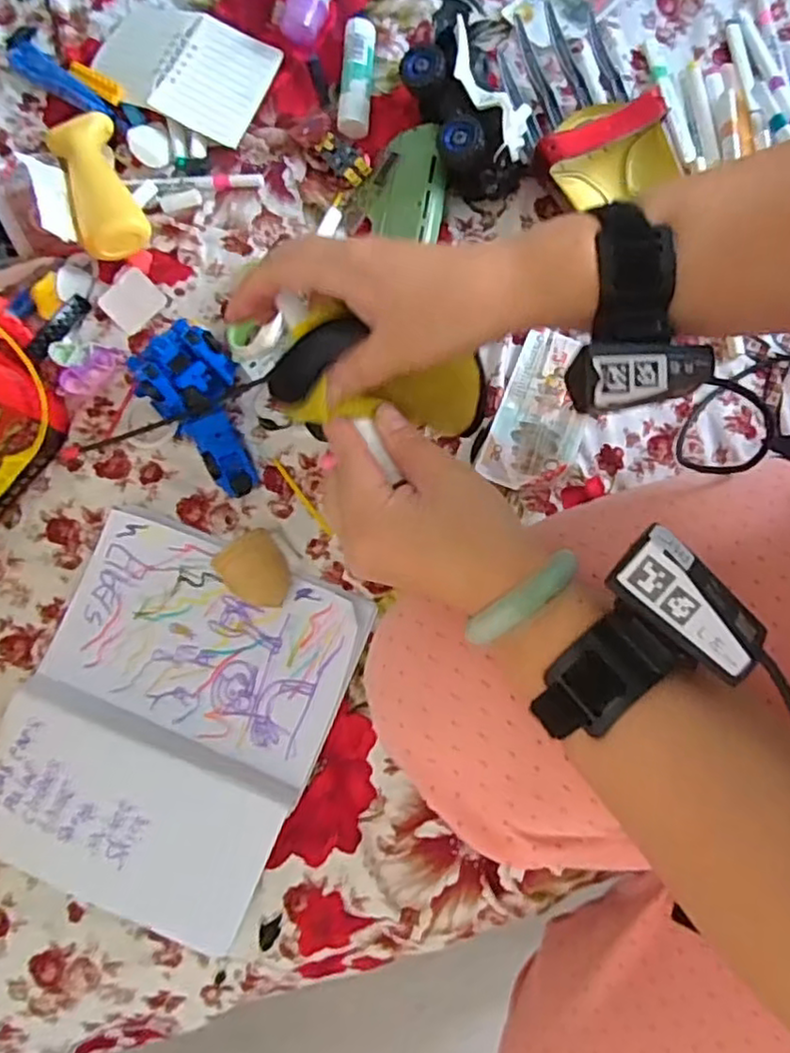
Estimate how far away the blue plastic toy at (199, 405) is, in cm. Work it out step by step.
Opposite edges: (137, 352), (257, 487)
True size ≈ 13.5 cm
Apparent size = √((257 - 137)² + (487 - 352)²) = 181 px
Focal length ≈ 670 px
Distance = focal length · true size / apparent size = 670 · 13.5 / 181 = 50.0 cm
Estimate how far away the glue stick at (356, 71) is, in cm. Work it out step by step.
Opposite edges: (363, 16), (350, 141)
True size ≈ 10.5 cm
Apparent size = √((363 - 350)² + (141 - 16)²) = 126 px
Distance = focal length · true size / apparent size = 670 · 10.5 / 126 = 55.8 cm
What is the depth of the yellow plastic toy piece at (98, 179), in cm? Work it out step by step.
Opposite edges: (71, 119), (125, 261)
True size ≈ 12.1 cm
Apparent size = √((125 - 71)² + (261 - 119)²) = 152 px
Distance = focal length · true size / apparent size = 670 · 12.1 / 152 = 53.3 cm
